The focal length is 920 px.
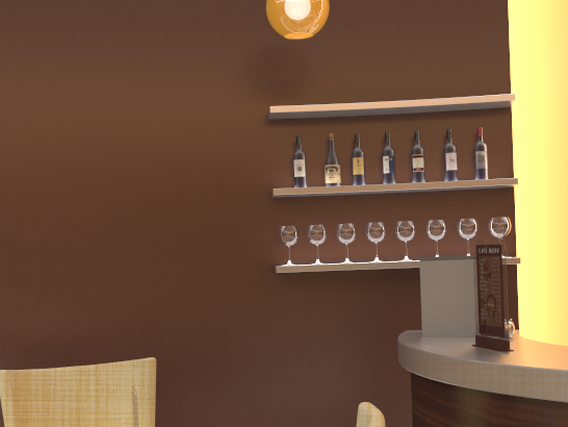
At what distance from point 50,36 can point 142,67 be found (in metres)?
0.52

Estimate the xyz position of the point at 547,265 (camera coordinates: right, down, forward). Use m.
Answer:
(1.67, 0.33, 5.87)

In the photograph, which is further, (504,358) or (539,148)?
(539,148)

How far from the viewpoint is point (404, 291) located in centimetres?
525

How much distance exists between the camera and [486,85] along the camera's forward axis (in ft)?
17.2

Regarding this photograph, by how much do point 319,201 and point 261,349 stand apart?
0.91 m

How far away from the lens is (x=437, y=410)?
3.47 metres

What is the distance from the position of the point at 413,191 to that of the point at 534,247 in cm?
118

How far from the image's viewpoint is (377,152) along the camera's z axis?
5.28 meters

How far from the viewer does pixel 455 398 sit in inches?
131

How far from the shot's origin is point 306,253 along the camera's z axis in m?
5.26

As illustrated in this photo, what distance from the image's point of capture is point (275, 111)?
503 cm

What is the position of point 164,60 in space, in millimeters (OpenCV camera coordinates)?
(-671, -854, 5224)

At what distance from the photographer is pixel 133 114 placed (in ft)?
17.0

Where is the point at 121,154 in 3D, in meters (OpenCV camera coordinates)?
(-0.91, -0.33, 5.15)

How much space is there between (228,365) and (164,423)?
0.48 meters

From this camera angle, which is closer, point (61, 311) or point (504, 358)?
point (504, 358)

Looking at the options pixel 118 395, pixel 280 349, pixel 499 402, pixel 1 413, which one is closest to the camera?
pixel 499 402

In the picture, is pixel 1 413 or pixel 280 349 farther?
pixel 280 349

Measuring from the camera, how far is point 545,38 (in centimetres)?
592

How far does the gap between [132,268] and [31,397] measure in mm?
1153

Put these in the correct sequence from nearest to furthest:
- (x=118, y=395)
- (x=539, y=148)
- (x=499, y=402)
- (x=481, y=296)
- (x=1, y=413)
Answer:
(x=499, y=402), (x=481, y=296), (x=118, y=395), (x=1, y=413), (x=539, y=148)

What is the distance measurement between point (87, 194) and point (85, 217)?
0.42 ft
